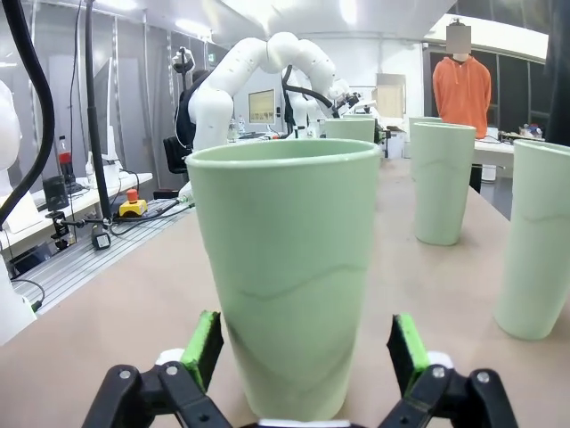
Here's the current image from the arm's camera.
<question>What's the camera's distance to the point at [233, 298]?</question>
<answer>5.5 inches.</answer>
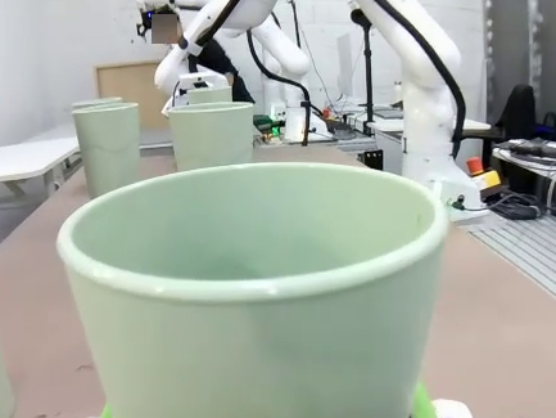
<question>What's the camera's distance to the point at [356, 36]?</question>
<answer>124.6 inches.</answer>
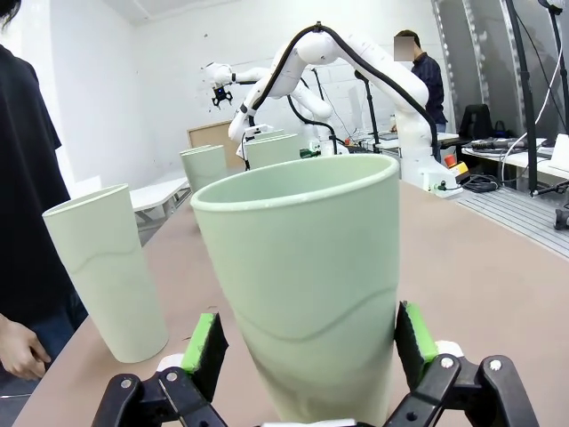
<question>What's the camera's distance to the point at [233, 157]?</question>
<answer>98.2 inches.</answer>
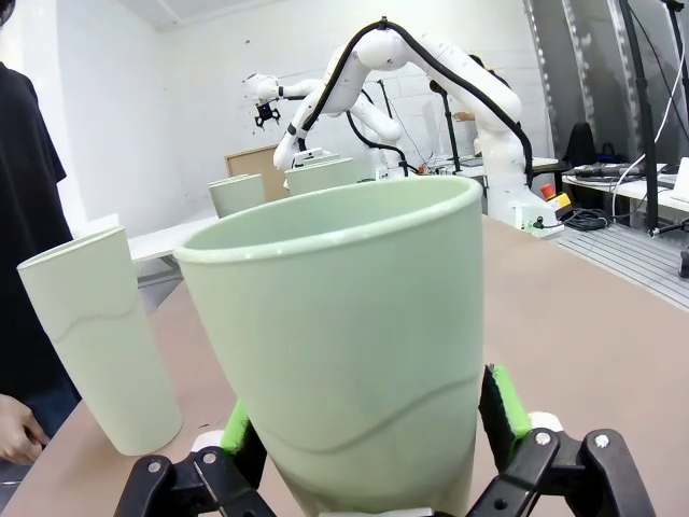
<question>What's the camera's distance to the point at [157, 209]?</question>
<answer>103.7 inches.</answer>
